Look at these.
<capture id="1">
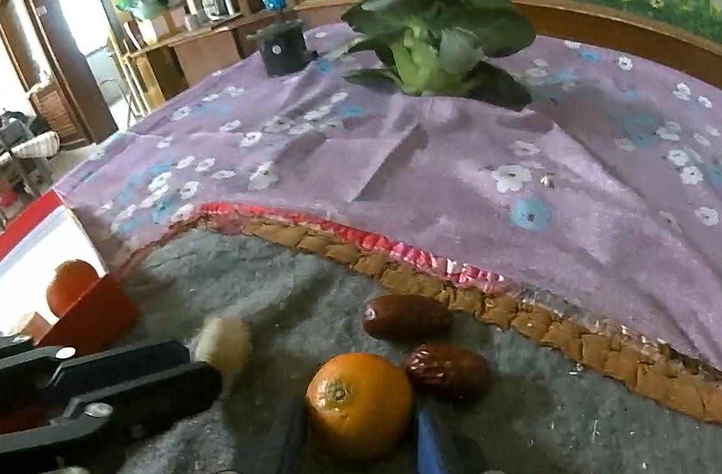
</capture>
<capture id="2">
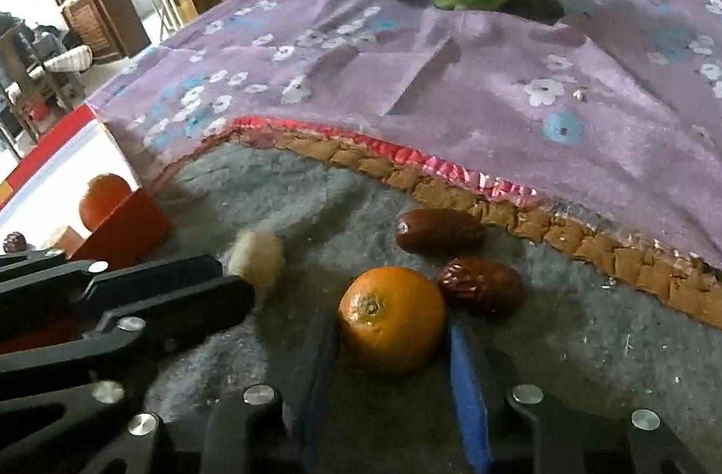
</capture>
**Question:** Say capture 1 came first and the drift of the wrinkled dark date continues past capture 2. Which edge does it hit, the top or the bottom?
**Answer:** the top

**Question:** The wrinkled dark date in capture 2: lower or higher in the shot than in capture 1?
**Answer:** higher

